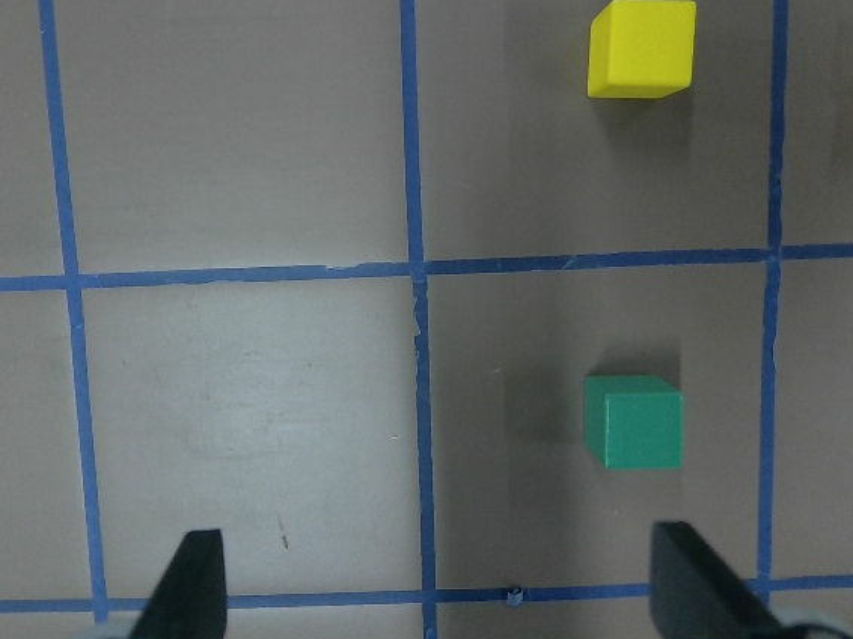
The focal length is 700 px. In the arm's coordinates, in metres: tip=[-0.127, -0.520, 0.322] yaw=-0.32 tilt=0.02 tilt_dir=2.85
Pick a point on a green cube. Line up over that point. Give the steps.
Green cube: at (633, 412)
Going straight down, the gripper lands at: (406, 322)
Offset right in the picture ~ 0.143 m
Offset up in the picture ~ -0.051 m
Picture right, in the arm's axes = (cos(yaw), sin(yaw)) = (cos(-0.32), sin(-0.32)) = (0.949, -0.315)
Picture up, in the arm's axes = (-sin(yaw), cos(yaw)) = (0.315, 0.949)
Move = offset right * picture right + offset up * picture up = 0.143 * (0.949, -0.315) + (-0.051) * (0.315, 0.949) = (0.120, -0.093) m
Target = tip + move = (-0.127, -0.520) + (0.120, -0.093) = (-0.007, -0.613) m
Length of the move = sqrt(0.120**2 + (-0.093)**2) = 0.152 m
Lined up before the move (within 0.02 m)? 0.152 >= 0.02, so no
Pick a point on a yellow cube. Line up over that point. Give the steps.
Yellow cube: at (642, 38)
Going straight down, the gripper lands at: (406, 322)
Offset right in the picture ~ 0.141 m
Offset up in the picture ~ 0.177 m
Picture right, in the arm's axes = (cos(yaw), sin(yaw)) = (cos(-0.32), sin(-0.32)) = (0.949, -0.315)
Picture up, in the arm's axes = (-sin(yaw), cos(yaw)) = (0.315, 0.949)
Move = offset right * picture right + offset up * picture up = 0.141 * (0.949, -0.315) + 0.177 * (0.315, 0.949) = (0.190, 0.124) m
Target = tip + move = (-0.127, -0.520) + (0.190, 0.124) = (0.063, -0.396) m
Length of the move = sqrt(0.190**2 + 0.124**2) = 0.227 m
Lined up before the move (within 0.02 m)? 0.227 >= 0.02, so no
